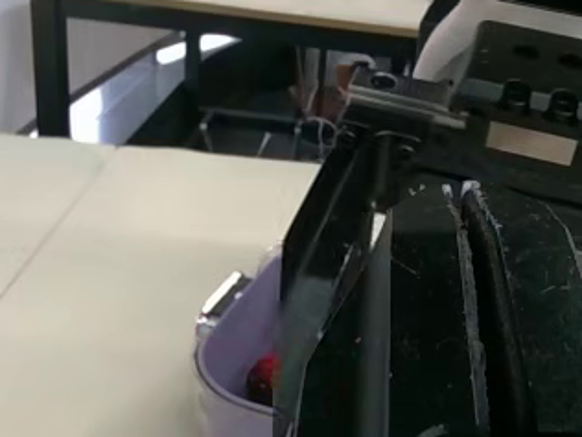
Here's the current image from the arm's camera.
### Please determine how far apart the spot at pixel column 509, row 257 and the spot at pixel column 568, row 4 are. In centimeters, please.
9.1

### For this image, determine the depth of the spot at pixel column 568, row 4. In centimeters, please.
14.0

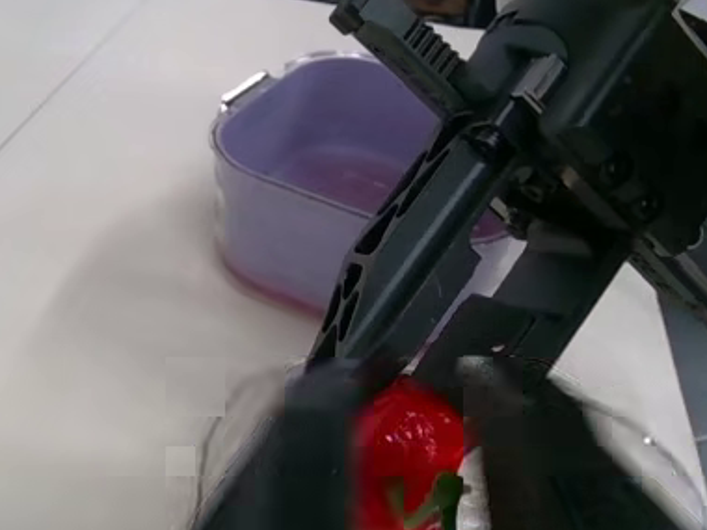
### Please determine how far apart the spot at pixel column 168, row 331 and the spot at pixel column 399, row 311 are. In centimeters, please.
22.4

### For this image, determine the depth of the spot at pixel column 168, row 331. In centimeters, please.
33.3

